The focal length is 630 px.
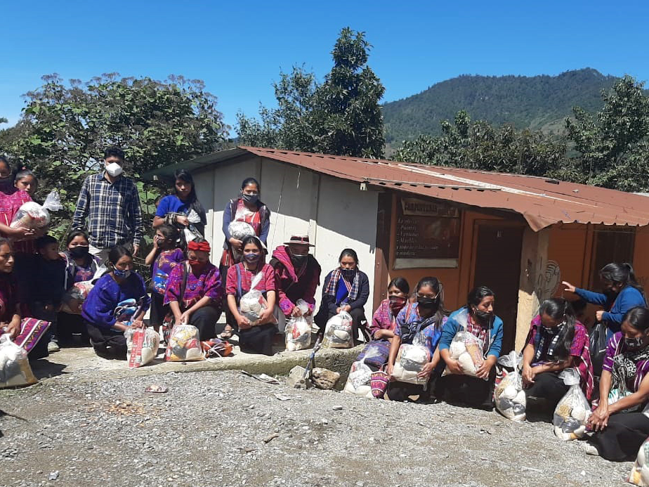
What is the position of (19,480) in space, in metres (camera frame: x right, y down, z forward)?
(-1.81, 1.41, 3.78)

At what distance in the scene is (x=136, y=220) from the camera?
7.50m

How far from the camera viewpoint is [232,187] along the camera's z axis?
9468 mm

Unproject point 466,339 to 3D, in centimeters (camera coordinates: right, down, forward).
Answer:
(130, 88, 561)

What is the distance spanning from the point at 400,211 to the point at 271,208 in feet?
7.25

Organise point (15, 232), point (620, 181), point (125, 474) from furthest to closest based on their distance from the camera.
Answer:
point (620, 181)
point (15, 232)
point (125, 474)

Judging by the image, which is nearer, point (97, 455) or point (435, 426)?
point (97, 455)

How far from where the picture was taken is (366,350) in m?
6.39

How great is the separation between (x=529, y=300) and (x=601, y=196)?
17.1 ft

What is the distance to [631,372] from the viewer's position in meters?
4.58

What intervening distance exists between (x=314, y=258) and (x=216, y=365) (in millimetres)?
2067

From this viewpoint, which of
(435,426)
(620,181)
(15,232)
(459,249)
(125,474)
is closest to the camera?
(125,474)

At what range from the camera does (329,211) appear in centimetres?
826

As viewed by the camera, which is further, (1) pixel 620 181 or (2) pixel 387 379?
(1) pixel 620 181

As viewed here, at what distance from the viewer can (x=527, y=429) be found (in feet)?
16.9

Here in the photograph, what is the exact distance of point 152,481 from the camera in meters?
3.83

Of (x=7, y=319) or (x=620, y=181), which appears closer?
(x=7, y=319)

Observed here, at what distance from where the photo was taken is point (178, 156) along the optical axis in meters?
12.4

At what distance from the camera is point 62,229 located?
10906 mm

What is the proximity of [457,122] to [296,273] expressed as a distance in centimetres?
1716

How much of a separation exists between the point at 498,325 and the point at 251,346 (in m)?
2.62

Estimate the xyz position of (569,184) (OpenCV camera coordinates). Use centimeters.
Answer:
(490, -119, 1230)

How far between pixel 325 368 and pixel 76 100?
8.71 meters
